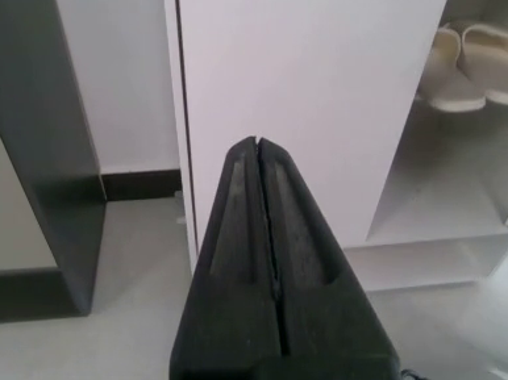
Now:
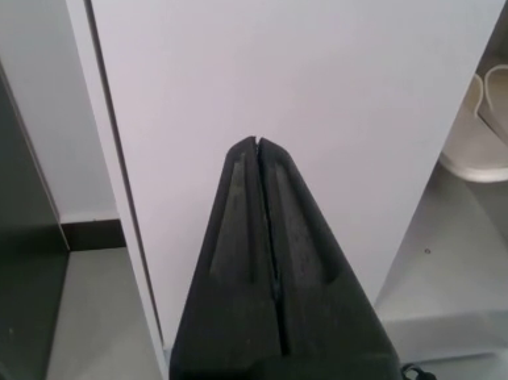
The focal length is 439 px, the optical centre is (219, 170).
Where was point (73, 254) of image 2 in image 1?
[109, 204]
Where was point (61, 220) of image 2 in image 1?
[101, 171]
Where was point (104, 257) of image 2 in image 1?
[138, 207]
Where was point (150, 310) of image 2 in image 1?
[190, 222]
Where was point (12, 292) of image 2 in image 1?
[71, 217]
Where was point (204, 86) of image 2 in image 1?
[245, 21]
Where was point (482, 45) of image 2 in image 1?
out of view
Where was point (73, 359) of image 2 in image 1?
[114, 286]
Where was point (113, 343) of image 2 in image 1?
[148, 274]
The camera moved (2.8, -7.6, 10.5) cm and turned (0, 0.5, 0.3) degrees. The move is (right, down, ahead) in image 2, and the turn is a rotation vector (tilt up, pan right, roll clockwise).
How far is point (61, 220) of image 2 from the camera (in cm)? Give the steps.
In image 1: (101, 171)
Lens distortion: small
With the camera's turn undone = (101, 171) rotated by (0, -0.5, -0.3) degrees = (97, 172)
Shift in y = 172 − 220 = -48 px
Pixels from centre = 172 − 170 = 2 px
Depth = (focal length × move down − pixels from centre × move ahead) ÷ shift = (439 × (-7.6) − 2 × 10.5) ÷ (-48) = (-3336.4 − 21) ÷ (-48) = -3357.4 ÷ (-48) = 69.9 cm
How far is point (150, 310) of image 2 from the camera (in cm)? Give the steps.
In image 1: (190, 222)
Lens distortion: small
With the camera's turn undone = (190, 222) rotated by (0, -0.5, -0.3) degrees = (186, 222)
Shift in y = 222 − 310 = -88 px
Pixels from centre = 222 − 170 = 52 px
Depth = (focal length × move down − pixels from centre × move ahead) ÷ shift = (439 × (-7.6) − 52 × 10.5) ÷ (-88) = (-3336.4 − 546) ÷ (-88) = -3882.4 ÷ (-88) = 44.1 cm
